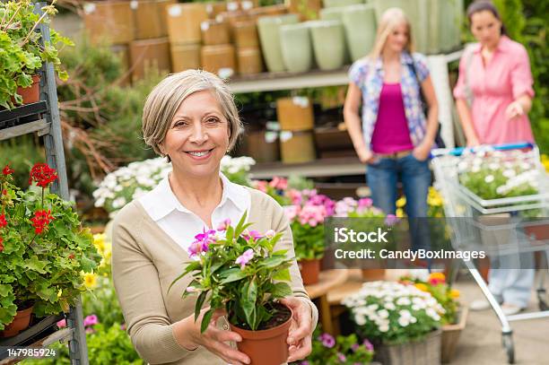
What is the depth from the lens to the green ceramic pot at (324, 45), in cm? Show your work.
Edge pixels: (324, 20), (333, 69)
Actual size across the view ≈ 32.6 cm
Size in the image = √((333 - 324)² + (69 - 20)²) = 50 px
Focal length ≈ 930 px
Depth = focal length · actual size / size in the image = 930 · 32.6 / 50 = 606.4 cm
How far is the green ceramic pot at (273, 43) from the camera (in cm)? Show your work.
Edge pixels: (277, 14), (277, 73)
Actual size across the view ≈ 38.8 cm
Size in the image = 73 - 14 = 59 px
Depth = focal length · actual size / size in the image = 930 · 38.8 / 59 = 611.6 cm
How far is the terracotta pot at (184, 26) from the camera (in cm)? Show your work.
Edge pixels: (166, 18), (207, 18)
Actual size across the view ≈ 27.9 cm
Size in the image = 207 - 166 = 41 px
Depth = focal length · actual size / size in the image = 930 · 27.9 / 41 = 632.9 cm
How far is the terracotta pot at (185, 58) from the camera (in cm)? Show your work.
Edge pixels: (170, 57), (200, 57)
Actual size across the view ≈ 20.0 cm
Size in the image = 200 - 170 = 30 px
Depth = focal length · actual size / size in the image = 930 · 20.0 / 30 = 620.0 cm
